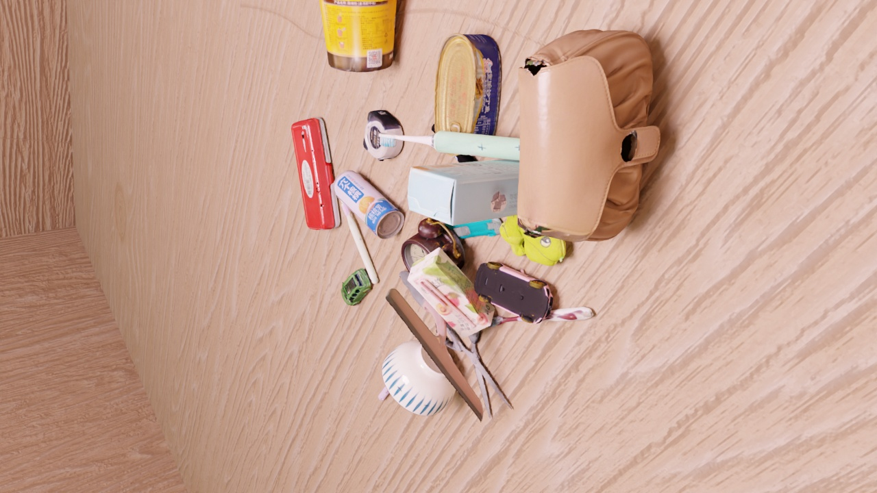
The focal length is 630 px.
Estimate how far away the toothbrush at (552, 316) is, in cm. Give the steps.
Opposite edges: (493, 320), (595, 312)
Actual size parallel to the image plane ≈ 13.0 cm
Apparent size = sqrt((595 - 493)^2 + (320 - 312)^2) = 102 px
Depth = focal length * actual size / apparent size = 630 * 13.0 / 102 = 80.3 cm
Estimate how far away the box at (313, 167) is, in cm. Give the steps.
Opposite edges: (307, 119), (325, 229)
Actual size parallel to the image plane ≈ 20.4 cm
Apparent size = sqrt((325 - 307)^2 + (229 - 119)^2) = 111 px
Depth = focal length * actual size / apparent size = 630 * 20.4 / 111 = 115.8 cm
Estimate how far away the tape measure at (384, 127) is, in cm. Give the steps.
Opposite edges: (382, 110), (382, 160)
Actual size parallel to the image plane ≈ 7.7 cm
Apparent size = 160 - 110 = 50 px
Depth = focal length * actual size / apparent size = 630 * 7.7 / 50 = 97.0 cm
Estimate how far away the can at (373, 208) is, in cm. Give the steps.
Opposite edges: (338, 176), (399, 232)
Actual size parallel to the image plane ≈ 13.3 cm
Apparent size = sqrt((399 - 338)^2 + (232 - 176)^2) = 83 px
Depth = focal length * actual size / apparent size = 630 * 13.3 / 83 = 101.0 cm
